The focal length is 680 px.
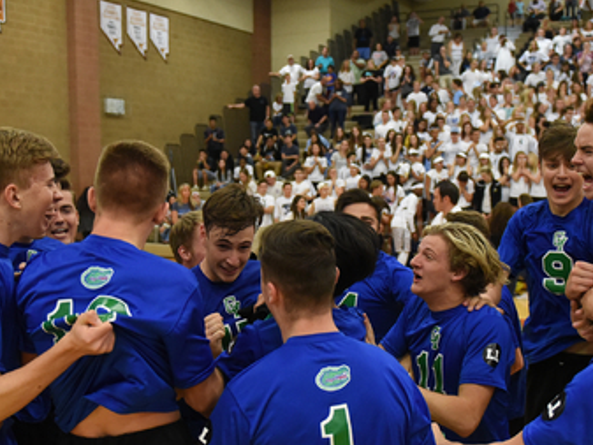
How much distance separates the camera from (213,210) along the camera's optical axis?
2699 mm

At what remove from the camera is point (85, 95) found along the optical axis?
17.1 m

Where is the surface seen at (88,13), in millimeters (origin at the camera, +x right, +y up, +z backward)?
(-5089, 5114, -17191)

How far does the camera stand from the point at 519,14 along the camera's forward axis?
876 inches

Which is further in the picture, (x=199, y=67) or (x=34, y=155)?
(x=199, y=67)

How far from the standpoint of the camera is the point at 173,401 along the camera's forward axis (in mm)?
2019

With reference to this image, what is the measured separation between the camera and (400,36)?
2480 centimetres

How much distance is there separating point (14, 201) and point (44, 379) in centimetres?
66

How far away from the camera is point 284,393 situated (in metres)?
1.72

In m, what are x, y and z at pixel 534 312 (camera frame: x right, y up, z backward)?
(1.14, -0.43, -3.23)

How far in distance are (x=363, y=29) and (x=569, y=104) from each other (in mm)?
9981

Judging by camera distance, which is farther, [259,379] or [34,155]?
[34,155]

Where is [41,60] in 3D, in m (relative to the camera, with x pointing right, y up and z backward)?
(-6.03, 3.81, -16.52)

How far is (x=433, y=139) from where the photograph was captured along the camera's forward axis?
1518 centimetres

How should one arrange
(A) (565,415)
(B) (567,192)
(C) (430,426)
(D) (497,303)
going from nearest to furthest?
(A) (565,415)
(C) (430,426)
(D) (497,303)
(B) (567,192)

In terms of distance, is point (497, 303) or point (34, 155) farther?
point (497, 303)

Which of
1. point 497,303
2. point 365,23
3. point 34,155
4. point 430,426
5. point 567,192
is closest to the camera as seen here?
point 430,426

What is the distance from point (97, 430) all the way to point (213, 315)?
1.75 ft

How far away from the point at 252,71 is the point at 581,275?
20811 mm

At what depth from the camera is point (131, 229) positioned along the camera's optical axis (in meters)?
2.09

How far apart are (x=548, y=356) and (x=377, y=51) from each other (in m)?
18.5

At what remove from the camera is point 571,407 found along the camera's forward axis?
5.11 feet

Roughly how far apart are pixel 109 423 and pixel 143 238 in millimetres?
559
